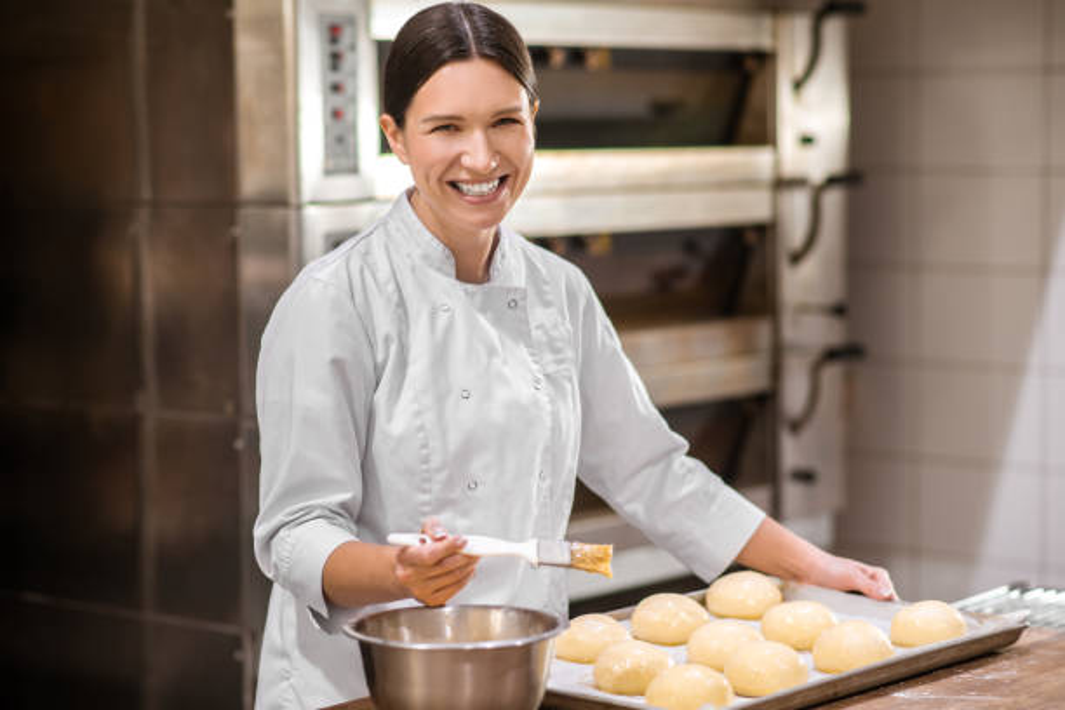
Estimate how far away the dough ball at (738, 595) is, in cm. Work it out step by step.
Edges: (705, 592), (782, 599)
True size ≈ 8.6 cm
Apparent size = √((782 - 705)² + (599 - 592)²) = 77 px
Focal length ≈ 2260 px
Depth = focal length × true size / apparent size = 2260 × 8.6 / 77 = 252.4 cm
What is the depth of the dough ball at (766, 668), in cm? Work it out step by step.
Edges: (723, 669), (808, 669)
True size ≈ 8.5 cm
Apparent size = 808 - 723 = 85 px
Depth = focal length × true size / apparent size = 2260 × 8.5 / 85 = 226.0 cm
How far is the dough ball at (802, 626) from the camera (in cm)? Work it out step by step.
Edges: (761, 621), (836, 621)
True size ≈ 8.1 cm
Apparent size = 836 - 761 = 75 px
Depth = focal length × true size / apparent size = 2260 × 8.1 / 75 = 244.1 cm
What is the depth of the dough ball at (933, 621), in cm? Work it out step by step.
Edges: (889, 631), (964, 617)
True size ≈ 8.1 cm
Apparent size = √((964 - 889)² + (631 - 617)²) = 76 px
Depth = focal length × true size / apparent size = 2260 × 8.1 / 76 = 240.9 cm
